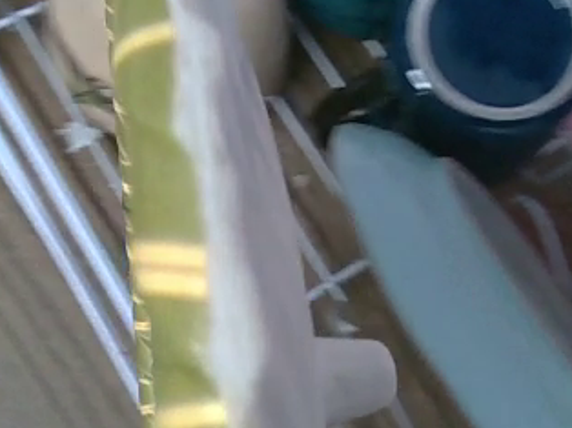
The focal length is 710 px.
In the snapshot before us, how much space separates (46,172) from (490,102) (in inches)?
8.10

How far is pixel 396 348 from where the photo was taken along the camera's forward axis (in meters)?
0.35

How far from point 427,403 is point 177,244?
1.007ft

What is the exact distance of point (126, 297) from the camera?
1.096ft

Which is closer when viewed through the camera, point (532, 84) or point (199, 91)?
point (199, 91)

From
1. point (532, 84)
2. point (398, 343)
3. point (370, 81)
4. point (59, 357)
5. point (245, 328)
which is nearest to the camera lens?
point (245, 328)

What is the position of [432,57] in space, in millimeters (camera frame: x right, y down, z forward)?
(56, -60, 276)

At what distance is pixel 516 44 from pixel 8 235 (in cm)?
24.1

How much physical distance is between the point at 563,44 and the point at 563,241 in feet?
0.45

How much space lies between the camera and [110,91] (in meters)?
0.31

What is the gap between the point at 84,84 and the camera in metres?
0.31

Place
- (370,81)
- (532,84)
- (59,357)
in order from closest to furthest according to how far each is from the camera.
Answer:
1. (532,84)
2. (370,81)
3. (59,357)

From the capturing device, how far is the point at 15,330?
1.073ft

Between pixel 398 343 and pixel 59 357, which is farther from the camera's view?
pixel 398 343

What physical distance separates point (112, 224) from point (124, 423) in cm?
9.4

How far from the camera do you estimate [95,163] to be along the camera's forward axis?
35.1cm

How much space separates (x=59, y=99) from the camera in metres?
0.36

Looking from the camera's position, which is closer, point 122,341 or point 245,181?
point 245,181

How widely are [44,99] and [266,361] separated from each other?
325mm

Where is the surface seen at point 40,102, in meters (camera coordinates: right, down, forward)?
(-0.121, -0.055, 0.354)

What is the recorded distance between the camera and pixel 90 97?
1.045ft

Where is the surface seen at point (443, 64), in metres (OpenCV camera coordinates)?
(0.061, -0.057, 0.275)

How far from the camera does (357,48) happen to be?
38.2 cm
